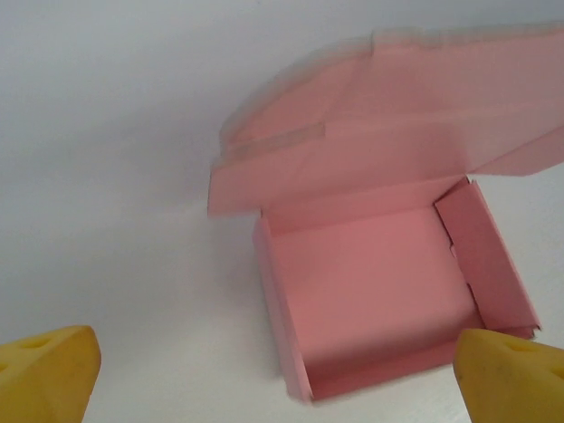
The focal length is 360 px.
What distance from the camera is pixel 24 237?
0.236 meters

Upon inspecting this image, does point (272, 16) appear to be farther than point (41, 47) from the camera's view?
Yes

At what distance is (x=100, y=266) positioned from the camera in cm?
23.6

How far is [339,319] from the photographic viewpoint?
0.242 m

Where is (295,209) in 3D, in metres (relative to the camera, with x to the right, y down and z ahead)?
(0.008, -0.001, 0.219)

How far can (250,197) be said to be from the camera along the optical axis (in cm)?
16.5

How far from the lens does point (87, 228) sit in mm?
244

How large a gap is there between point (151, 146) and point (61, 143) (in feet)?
0.219

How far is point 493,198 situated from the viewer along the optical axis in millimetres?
294

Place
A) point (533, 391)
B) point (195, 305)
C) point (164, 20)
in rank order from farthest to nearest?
point (164, 20)
point (195, 305)
point (533, 391)

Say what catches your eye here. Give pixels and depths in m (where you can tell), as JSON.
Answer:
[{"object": "lid", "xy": [397, 114]}, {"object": "paper box", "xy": [370, 286], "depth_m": 0.253}]

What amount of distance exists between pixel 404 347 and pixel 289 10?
1.024 ft

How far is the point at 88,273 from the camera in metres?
0.234

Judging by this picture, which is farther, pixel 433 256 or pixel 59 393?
pixel 433 256

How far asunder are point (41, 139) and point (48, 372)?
0.803 ft

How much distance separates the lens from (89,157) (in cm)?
26.2

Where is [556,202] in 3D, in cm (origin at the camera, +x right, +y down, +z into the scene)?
(23.1, -0.8, 30.0)

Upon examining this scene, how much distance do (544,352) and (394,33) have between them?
1.121ft
